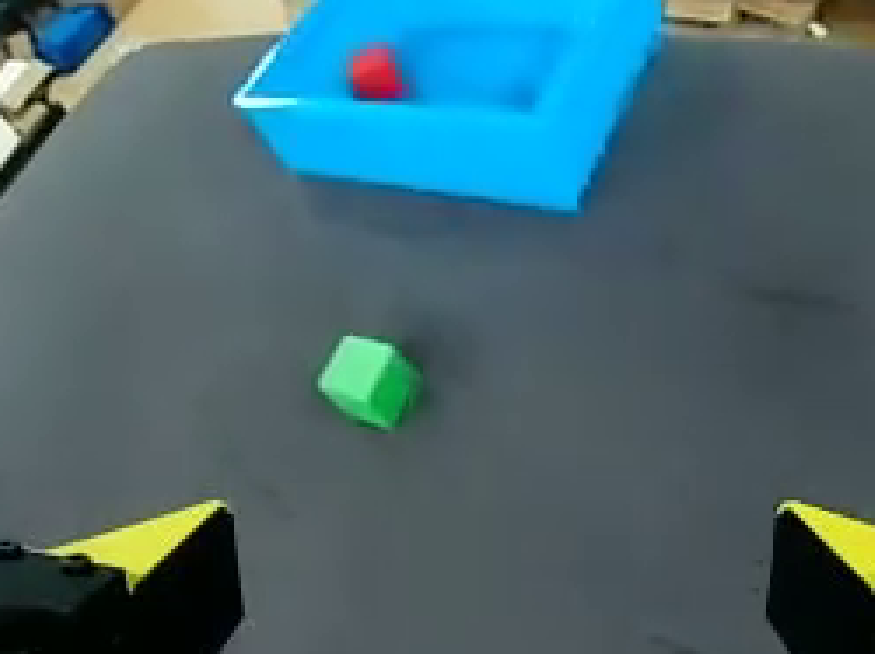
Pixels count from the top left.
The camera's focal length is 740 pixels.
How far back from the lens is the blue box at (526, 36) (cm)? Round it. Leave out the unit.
49
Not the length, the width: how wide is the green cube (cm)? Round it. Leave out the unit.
4
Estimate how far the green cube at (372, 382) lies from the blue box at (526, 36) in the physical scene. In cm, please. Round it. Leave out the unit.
28
